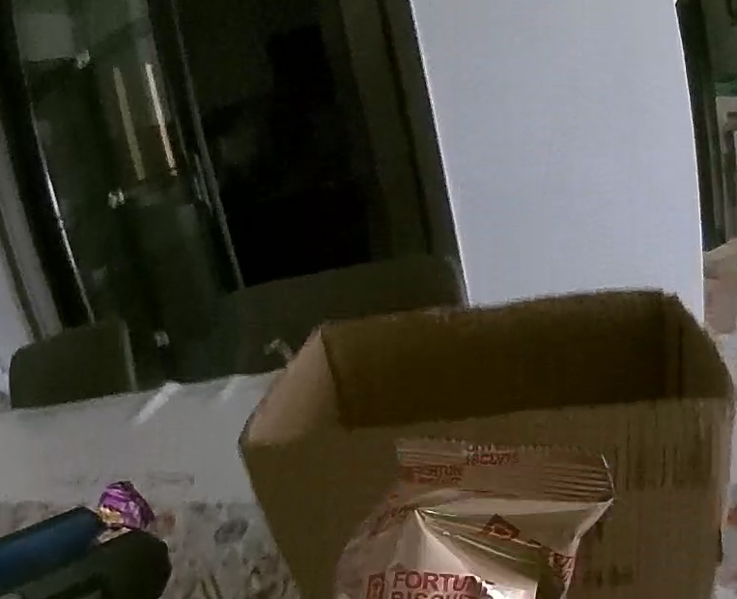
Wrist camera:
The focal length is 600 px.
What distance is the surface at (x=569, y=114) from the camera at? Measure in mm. ~1293 millimetres
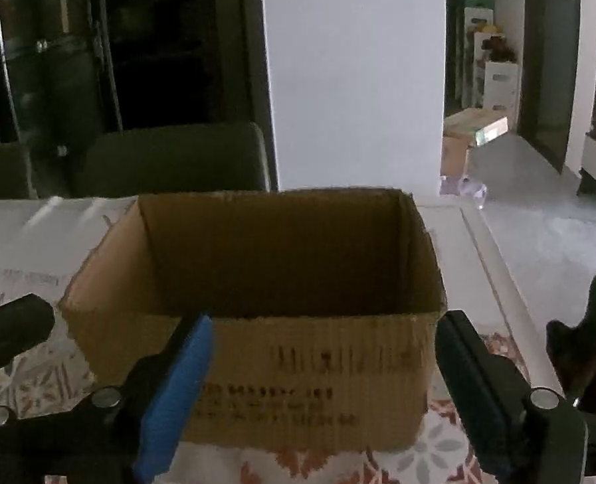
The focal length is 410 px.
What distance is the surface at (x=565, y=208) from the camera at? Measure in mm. ~1968 millimetres
